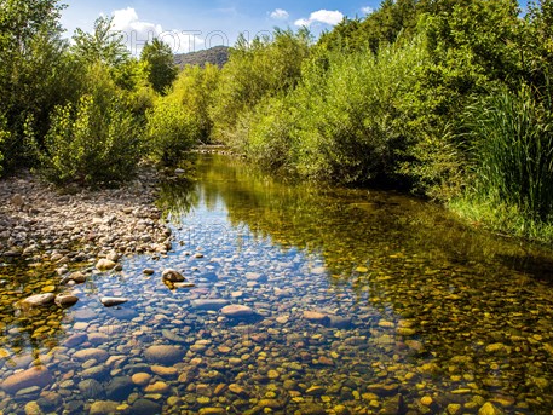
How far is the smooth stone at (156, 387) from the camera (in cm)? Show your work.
Endpoints: (144, 388), (169, 389)
True size ~ 24.3 cm
Apparent size = sqrt((169 - 144)**2 + (389 - 388)**2) = 25 px
Focal length ~ 450 px
Depth = focal length * true size / apparent size = 450 * 24.3 / 25 = 437.4 cm
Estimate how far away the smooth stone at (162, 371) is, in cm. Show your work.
Endpoints: (150, 369), (178, 373)
True size ~ 29.5 cm
Apparent size = sqrt((178 - 150)**2 + (373 - 369)**2) = 28 px
Depth = focal length * true size / apparent size = 450 * 29.5 / 28 = 474.1 cm
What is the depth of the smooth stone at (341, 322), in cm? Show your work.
Endpoints: (328, 322), (351, 322)
True size ~ 31.0 cm
Apparent size = 351 - 328 = 23 px
Depth = focal length * true size / apparent size = 450 * 31.0 / 23 = 606.5 cm
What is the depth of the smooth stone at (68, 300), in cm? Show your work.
Endpoints: (54, 301), (78, 300)
True size ~ 33.3 cm
Apparent size = sqrt((78 - 54)**2 + (301 - 300)**2) = 24 px
Depth = focal length * true size / apparent size = 450 * 33.3 / 24 = 624.4 cm
